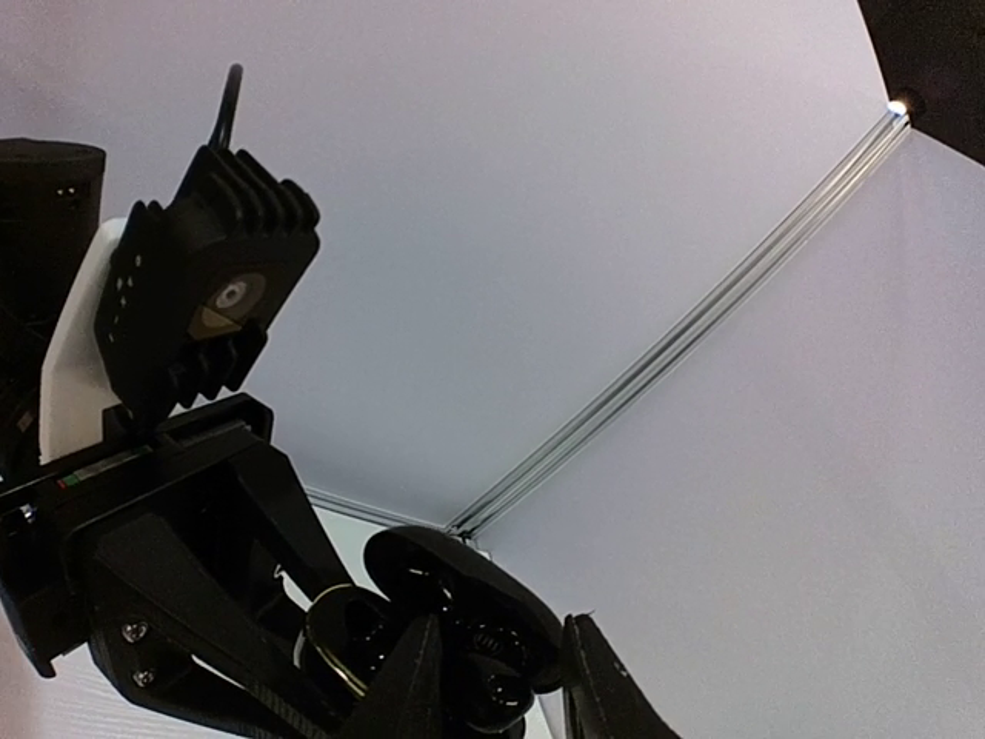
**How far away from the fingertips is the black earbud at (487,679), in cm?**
0.9 cm

